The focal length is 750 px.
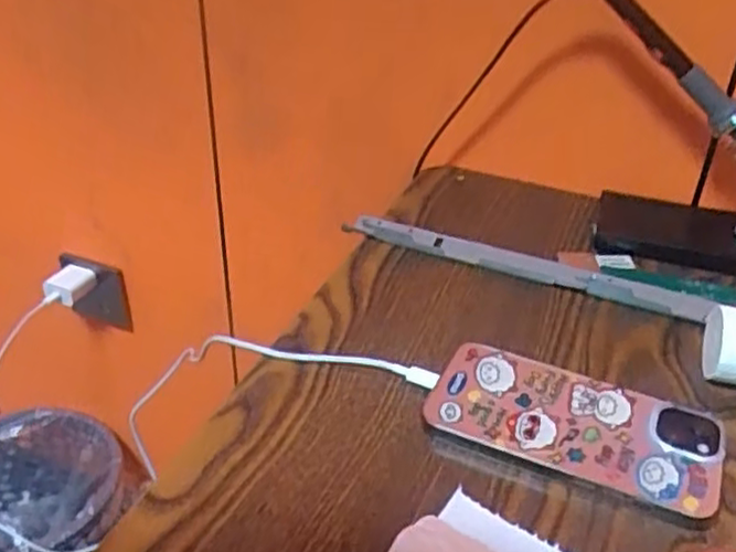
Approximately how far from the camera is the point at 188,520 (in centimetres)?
33.4

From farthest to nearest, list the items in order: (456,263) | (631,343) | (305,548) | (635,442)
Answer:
1. (456,263)
2. (631,343)
3. (635,442)
4. (305,548)

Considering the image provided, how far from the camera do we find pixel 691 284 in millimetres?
459

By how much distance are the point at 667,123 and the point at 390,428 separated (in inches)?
12.33

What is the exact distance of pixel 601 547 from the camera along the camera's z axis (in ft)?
1.07

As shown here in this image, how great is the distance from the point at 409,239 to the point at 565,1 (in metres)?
0.18

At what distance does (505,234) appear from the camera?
1.867 ft

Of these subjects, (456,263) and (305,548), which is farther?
(456,263)

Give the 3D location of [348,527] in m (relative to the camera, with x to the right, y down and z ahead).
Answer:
(-0.009, 0.112, 0.337)

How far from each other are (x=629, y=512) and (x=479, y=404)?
86 mm

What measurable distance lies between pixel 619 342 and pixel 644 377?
25 mm

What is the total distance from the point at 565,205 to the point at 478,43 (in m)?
0.14

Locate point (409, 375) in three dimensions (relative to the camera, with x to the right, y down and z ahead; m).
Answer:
(0.023, 0.054, 0.406)

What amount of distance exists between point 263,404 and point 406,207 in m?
0.23

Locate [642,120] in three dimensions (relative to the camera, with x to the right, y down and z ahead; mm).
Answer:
(195, -110, 530)

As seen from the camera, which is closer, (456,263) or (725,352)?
(725,352)

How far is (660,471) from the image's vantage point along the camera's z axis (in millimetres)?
346

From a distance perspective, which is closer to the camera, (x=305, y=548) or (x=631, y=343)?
(x=305, y=548)

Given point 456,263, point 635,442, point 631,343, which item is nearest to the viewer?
point 635,442

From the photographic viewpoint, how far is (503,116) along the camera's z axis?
0.52m

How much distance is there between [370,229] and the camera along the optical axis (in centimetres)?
52.2

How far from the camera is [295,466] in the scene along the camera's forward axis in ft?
1.18

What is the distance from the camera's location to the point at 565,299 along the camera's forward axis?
0.46 m
